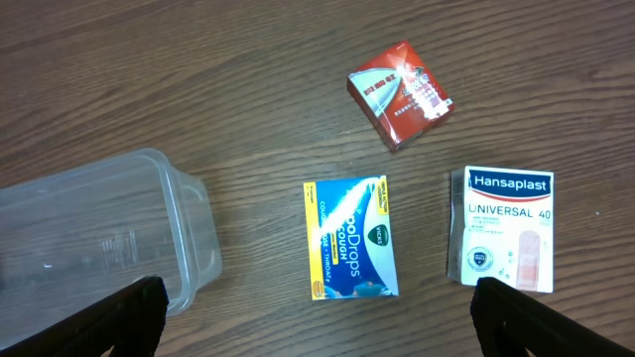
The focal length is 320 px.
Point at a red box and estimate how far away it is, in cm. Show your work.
Location: (400, 95)
Endpoints: (374, 59), (424, 130)
Apparent span = √((424 − 374)² + (130 − 59)²) = 87 px
True span ≈ 8.8 cm
Depth = focal length × true span ÷ apparent span = 320 × 8.8 ÷ 87 = 32.4 cm
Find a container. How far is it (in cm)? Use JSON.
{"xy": [106, 224], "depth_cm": 35.9}
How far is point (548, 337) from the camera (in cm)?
6.4
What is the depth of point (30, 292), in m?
0.356
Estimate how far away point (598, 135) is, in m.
0.325
